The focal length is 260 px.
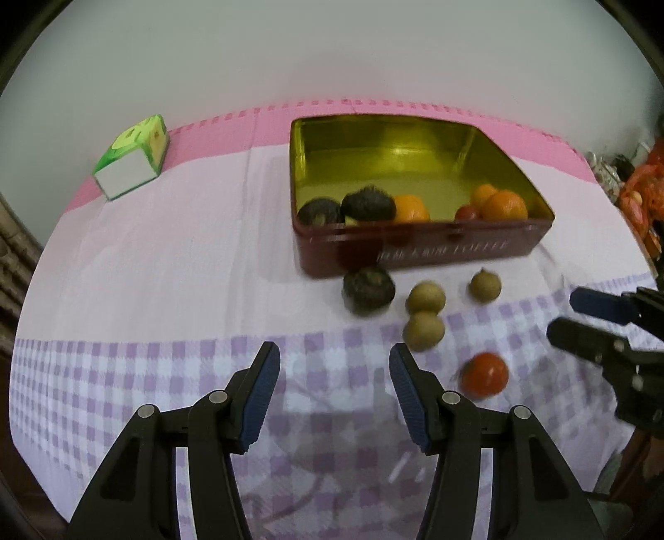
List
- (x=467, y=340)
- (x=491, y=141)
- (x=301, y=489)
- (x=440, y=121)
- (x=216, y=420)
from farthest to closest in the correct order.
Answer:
(x=440, y=121)
(x=491, y=141)
(x=467, y=340)
(x=301, y=489)
(x=216, y=420)

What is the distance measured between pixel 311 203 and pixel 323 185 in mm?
66

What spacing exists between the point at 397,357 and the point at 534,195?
22.5cm

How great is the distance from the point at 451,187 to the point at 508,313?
15.1 cm

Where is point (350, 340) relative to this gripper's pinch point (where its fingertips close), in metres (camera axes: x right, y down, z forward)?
(0.012, 0.004, 0.032)

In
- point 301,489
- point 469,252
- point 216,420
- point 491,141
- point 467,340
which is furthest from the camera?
point 491,141

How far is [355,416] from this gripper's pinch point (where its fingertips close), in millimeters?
49

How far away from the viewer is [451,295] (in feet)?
0.59

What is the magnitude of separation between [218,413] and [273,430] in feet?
0.27

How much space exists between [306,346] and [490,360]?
0.386ft

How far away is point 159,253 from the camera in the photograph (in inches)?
7.92

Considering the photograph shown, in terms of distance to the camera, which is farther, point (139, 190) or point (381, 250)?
point (139, 190)

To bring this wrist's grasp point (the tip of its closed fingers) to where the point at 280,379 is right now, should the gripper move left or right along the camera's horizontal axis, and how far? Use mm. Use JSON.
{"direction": "left", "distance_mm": 32}

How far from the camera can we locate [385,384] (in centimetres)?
14.7

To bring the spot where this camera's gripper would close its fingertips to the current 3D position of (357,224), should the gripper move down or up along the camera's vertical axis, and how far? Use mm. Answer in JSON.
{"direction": "up", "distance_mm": 68}

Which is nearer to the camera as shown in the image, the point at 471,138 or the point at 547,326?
the point at 547,326

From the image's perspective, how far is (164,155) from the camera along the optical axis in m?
0.30

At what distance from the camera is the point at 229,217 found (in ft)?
0.73

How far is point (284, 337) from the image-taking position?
16.4 centimetres

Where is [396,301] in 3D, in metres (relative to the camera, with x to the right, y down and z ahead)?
(0.046, 0.014, 0.178)

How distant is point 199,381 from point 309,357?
0.08 metres

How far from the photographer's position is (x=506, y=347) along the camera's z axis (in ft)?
0.51

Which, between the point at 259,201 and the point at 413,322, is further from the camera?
the point at 259,201

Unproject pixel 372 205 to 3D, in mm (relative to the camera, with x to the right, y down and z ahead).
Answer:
(27, -51, 164)

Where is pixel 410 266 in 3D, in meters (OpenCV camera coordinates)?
(0.060, -0.012, 0.188)

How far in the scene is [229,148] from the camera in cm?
29.2

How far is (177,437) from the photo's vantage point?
6.0 centimetres
